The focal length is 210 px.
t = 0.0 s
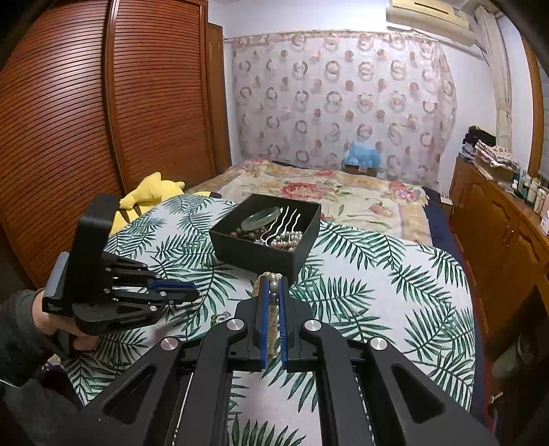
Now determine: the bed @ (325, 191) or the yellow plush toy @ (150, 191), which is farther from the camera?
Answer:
the bed
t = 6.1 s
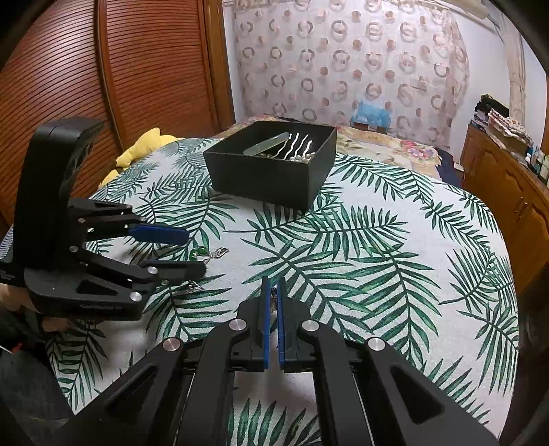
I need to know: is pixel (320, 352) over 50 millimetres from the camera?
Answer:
yes
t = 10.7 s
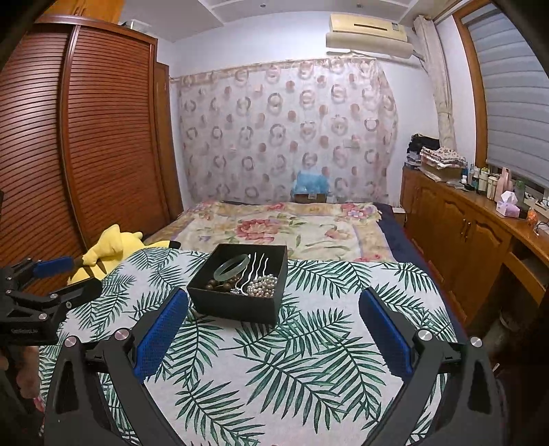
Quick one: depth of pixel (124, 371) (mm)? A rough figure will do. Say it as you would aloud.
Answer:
forty-four millimetres
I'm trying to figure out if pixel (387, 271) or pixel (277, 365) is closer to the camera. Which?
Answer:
pixel (277, 365)
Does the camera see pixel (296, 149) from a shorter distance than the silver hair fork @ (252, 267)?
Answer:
no
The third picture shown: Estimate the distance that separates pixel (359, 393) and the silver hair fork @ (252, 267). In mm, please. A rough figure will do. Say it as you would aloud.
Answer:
two hundred fifty-nine millimetres
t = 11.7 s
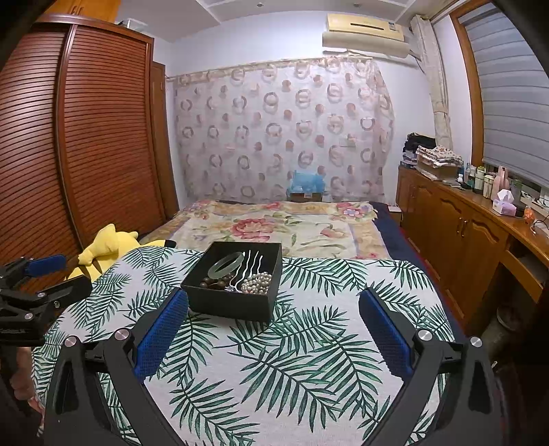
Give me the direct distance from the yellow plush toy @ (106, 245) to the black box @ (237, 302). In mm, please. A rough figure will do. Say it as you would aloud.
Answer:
six hundred sixty-nine millimetres
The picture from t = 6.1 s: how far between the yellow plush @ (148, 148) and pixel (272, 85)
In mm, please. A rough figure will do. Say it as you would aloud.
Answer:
one thousand seven hundred forty-nine millimetres
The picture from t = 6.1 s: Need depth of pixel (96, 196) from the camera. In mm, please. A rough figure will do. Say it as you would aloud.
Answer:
three hundred thirteen millimetres
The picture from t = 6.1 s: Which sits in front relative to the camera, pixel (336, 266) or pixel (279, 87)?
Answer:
pixel (336, 266)
